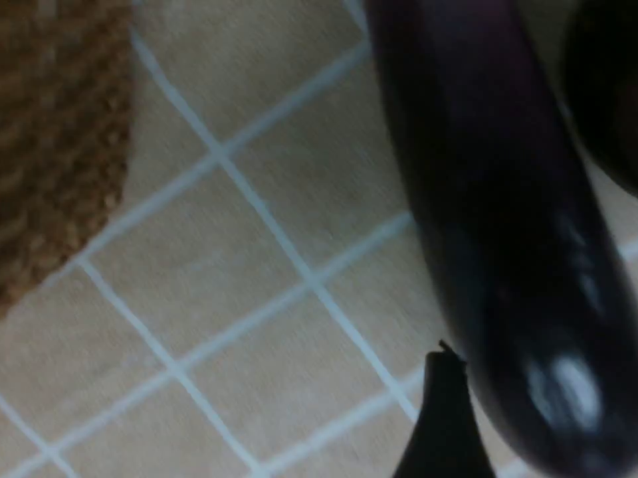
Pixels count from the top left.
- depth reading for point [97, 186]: 145 mm.
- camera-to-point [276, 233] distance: 158 mm.
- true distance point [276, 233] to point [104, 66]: 55 mm.
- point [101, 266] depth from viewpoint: 165 mm.
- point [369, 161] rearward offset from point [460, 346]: 30 mm.
